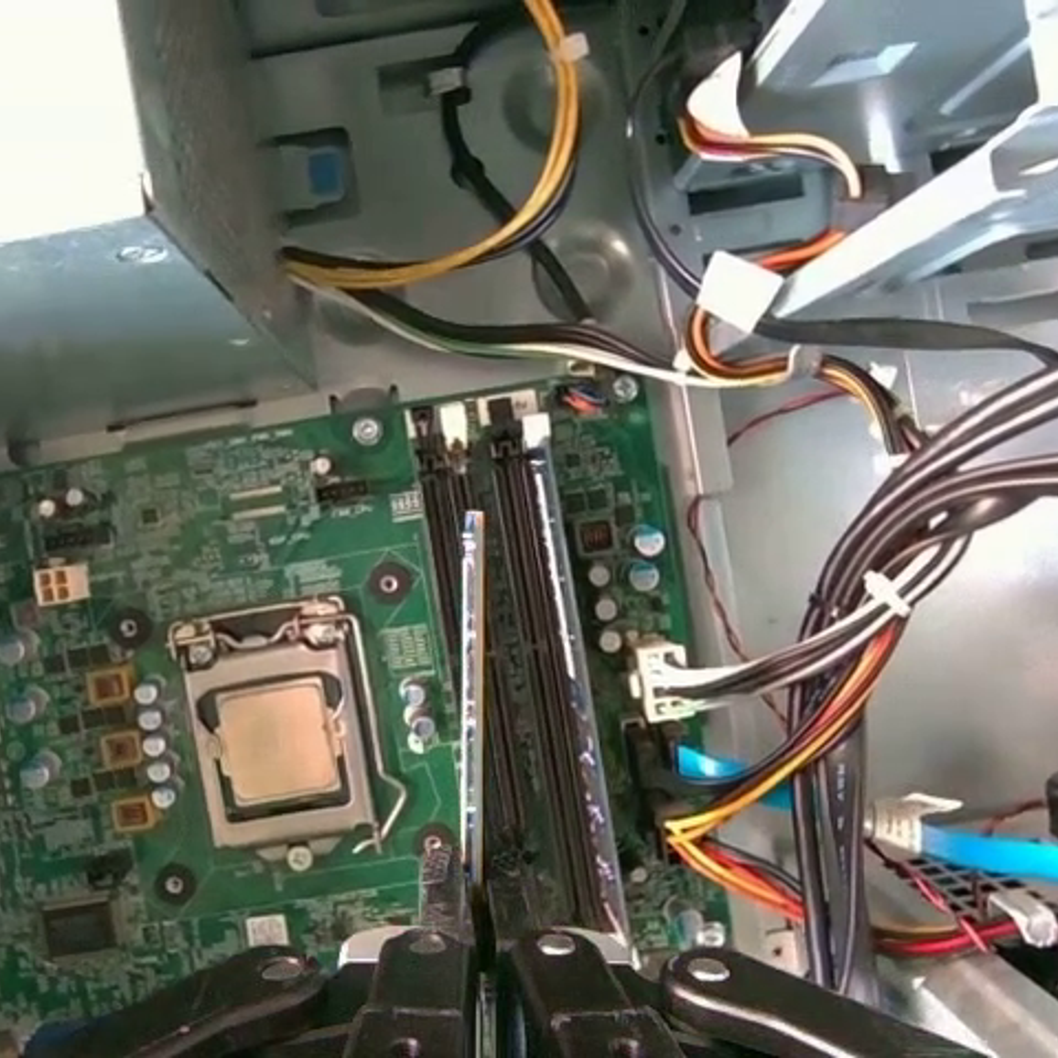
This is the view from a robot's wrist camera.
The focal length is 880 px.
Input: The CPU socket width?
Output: 5.0 centimeters.
